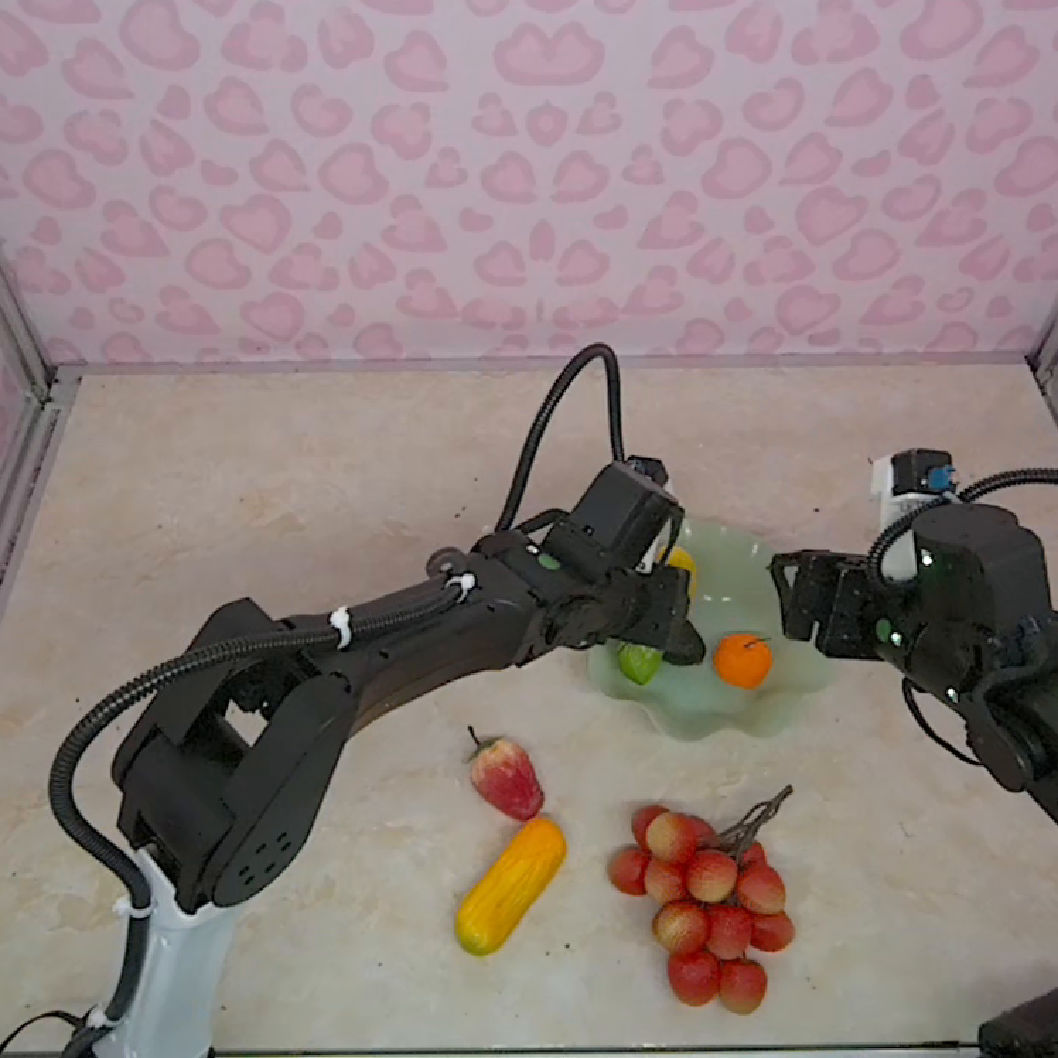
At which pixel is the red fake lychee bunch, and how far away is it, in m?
(720, 904), 0.796 m
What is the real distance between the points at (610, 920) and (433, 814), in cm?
16.9
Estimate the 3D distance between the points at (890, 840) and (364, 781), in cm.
44.7
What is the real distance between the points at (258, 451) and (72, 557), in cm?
22.0
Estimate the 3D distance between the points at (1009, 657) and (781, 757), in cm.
37.0
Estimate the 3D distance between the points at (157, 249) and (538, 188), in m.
0.414
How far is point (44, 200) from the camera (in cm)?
109.0
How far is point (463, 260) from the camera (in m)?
1.162
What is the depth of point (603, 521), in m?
0.730
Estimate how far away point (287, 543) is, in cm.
108.6
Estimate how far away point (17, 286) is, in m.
1.175
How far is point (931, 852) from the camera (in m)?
0.874
